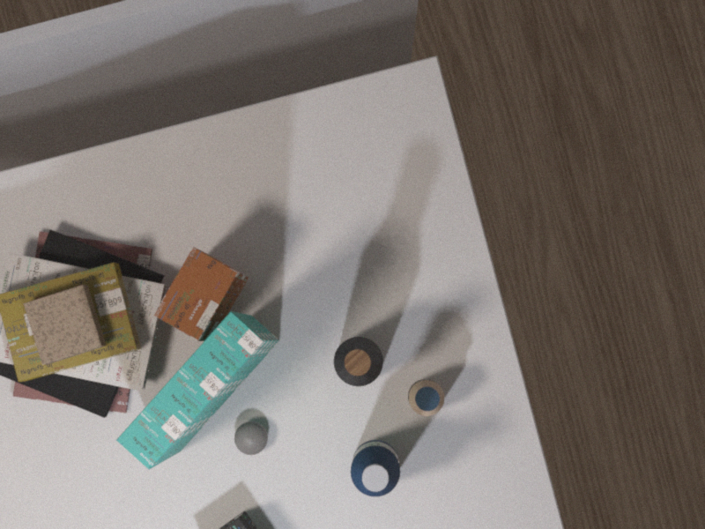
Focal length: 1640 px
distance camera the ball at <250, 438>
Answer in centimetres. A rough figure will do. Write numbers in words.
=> two hundred seven centimetres
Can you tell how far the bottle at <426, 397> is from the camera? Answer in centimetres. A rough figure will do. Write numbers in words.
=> two hundred one centimetres
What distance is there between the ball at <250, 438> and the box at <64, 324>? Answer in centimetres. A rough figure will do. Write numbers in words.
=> twenty-eight centimetres
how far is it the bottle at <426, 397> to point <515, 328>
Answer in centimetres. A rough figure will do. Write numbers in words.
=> ninety-seven centimetres
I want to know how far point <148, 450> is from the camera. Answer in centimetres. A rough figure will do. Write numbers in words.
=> one hundred eighty-one centimetres
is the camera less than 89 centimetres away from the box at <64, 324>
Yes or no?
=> no
